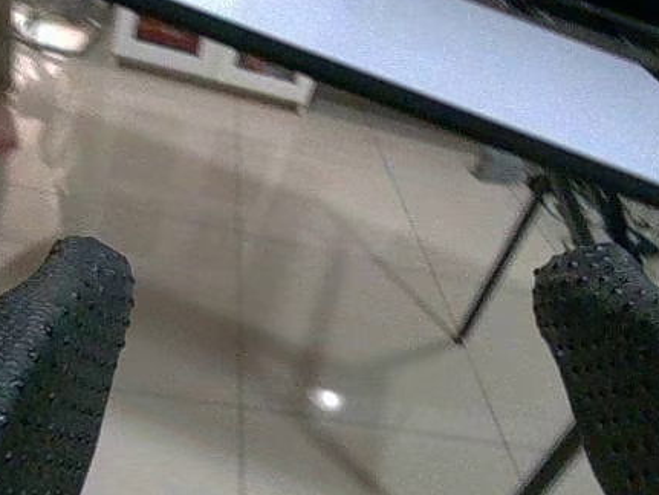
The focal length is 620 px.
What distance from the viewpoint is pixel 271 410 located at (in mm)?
1059

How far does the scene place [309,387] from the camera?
3.698 feet

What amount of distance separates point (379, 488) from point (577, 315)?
98.3 cm

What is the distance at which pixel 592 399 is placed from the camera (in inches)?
3.44

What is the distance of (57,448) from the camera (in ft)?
0.230

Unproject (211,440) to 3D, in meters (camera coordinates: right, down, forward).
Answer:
(-0.184, 0.302, 0.974)

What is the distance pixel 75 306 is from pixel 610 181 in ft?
1.862

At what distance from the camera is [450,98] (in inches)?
22.10

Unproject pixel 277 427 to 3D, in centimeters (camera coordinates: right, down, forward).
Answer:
(-8.6, 29.6, 103.4)

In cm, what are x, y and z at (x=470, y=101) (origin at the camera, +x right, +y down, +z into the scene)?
(13.0, -13.6, 57.6)

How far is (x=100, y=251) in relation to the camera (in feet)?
0.340

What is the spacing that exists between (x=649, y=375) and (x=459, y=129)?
51.0 centimetres

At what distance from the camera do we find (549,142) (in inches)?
21.88

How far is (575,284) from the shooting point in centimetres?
9.8

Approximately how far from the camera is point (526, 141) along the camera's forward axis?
55.7cm
